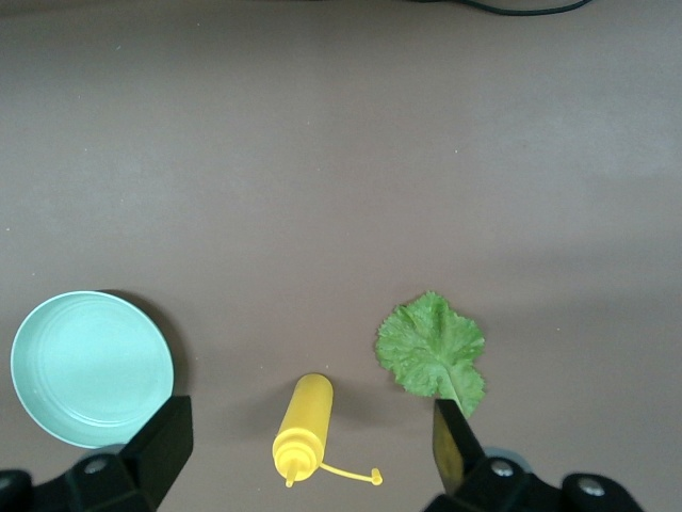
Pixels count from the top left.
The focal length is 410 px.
**Is it untrue that the yellow bottle seen at (299,443) is not right of the lettuce leaf seen at (429,346)?**
no

**If the lettuce leaf seen at (429,346) were moved to the other side of the yellow bottle seen at (299,443), which way would it travel in the picture, right or left?**
left

